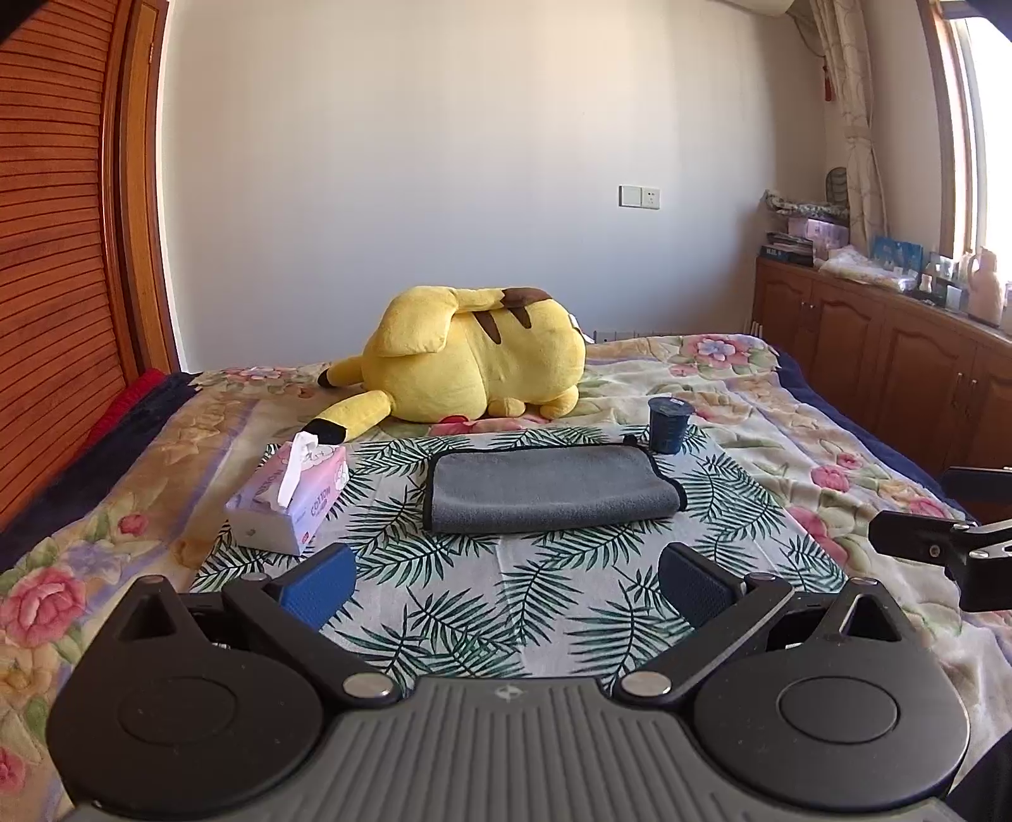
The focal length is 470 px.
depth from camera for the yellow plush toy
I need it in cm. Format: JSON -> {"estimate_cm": 76.1}
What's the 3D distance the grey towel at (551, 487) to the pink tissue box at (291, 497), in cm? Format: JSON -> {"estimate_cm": 29.0}
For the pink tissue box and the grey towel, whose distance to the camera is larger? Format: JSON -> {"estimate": "grey towel"}
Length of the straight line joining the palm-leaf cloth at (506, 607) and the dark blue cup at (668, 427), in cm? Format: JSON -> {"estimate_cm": 36.2}
